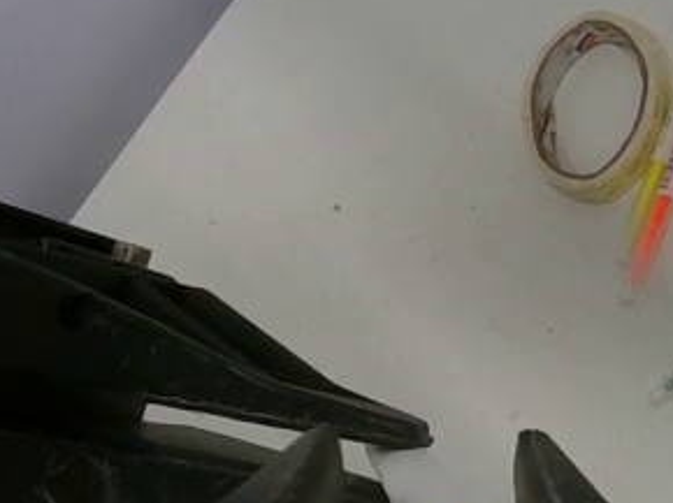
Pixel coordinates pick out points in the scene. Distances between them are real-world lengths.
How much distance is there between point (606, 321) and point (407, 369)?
0.12 m

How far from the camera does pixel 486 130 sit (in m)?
0.52

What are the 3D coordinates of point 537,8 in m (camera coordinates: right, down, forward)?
(0.117, -0.141, 0.534)

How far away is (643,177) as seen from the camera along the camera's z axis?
440 mm

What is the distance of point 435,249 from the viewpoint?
0.52 metres

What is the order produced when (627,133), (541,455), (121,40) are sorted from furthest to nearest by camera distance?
1. (121,40)
2. (627,133)
3. (541,455)

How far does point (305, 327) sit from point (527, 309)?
0.515 feet

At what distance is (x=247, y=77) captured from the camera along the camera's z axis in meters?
0.70

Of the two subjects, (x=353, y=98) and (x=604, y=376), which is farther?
(x=353, y=98)

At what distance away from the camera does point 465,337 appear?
1.562ft

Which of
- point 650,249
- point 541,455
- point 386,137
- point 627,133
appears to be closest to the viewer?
point 541,455

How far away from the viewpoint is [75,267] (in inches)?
8.14

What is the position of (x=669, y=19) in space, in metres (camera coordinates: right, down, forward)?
(0.173, -0.121, 0.467)

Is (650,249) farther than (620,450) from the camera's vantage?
Yes

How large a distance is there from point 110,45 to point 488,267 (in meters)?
0.42

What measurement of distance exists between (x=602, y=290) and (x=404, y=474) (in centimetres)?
27.2

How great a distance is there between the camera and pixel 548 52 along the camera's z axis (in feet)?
1.61

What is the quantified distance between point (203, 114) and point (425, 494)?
58.7 centimetres

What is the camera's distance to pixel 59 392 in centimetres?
19.3

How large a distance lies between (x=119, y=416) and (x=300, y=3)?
0.54 meters

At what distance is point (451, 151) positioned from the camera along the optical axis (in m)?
0.54

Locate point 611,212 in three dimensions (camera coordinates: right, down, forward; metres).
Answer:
(0.137, -0.020, 0.445)

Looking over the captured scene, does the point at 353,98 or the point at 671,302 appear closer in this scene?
the point at 671,302
